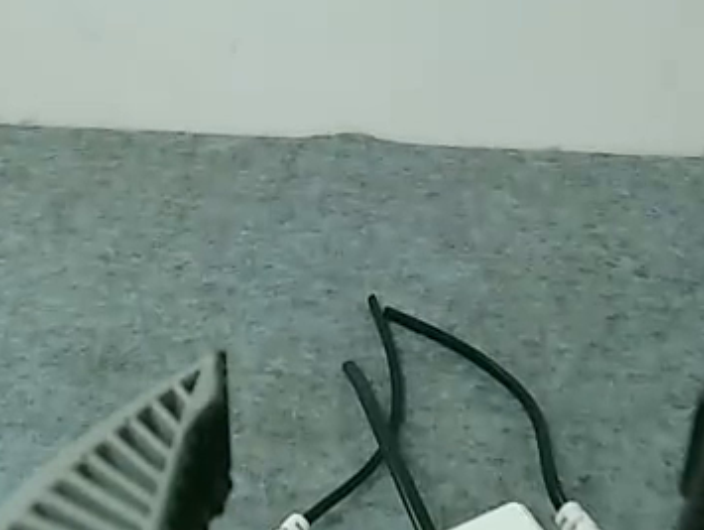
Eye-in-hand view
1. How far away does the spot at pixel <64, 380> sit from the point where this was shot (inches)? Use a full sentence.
From where the picture was taken, the spot at pixel <64, 380> is about 13.3 in away.
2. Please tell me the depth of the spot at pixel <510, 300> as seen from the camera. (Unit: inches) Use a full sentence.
In camera coordinates, the spot at pixel <510, 300> has a depth of 14.6 in.
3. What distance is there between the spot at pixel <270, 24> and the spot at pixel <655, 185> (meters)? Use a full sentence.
The direct distance between the spot at pixel <270, 24> and the spot at pixel <655, 185> works out to 0.210 m.
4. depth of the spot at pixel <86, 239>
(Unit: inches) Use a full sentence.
The depth of the spot at pixel <86, 239> is 16.4 in.
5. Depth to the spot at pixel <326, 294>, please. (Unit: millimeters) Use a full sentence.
The camera sees the spot at pixel <326, 294> at a depth of 377 mm.
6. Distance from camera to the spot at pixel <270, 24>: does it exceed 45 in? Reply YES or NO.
NO.
